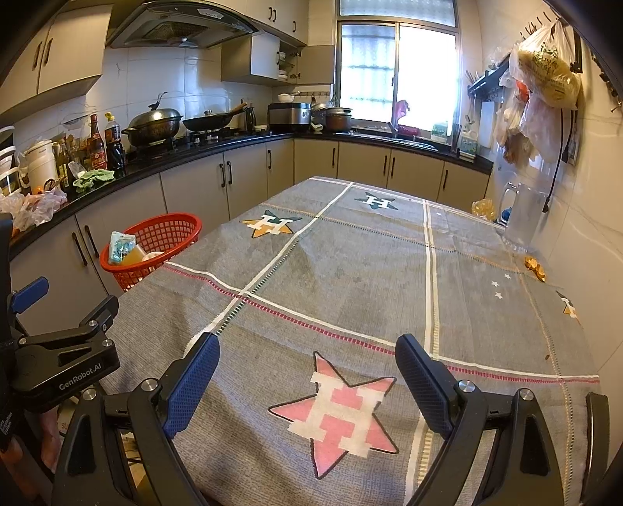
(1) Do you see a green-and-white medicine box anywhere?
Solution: no
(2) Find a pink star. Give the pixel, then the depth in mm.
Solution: [337, 413], 157 mm
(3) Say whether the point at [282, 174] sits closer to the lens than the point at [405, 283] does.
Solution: no
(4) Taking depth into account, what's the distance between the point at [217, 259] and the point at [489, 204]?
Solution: approx. 1127 mm
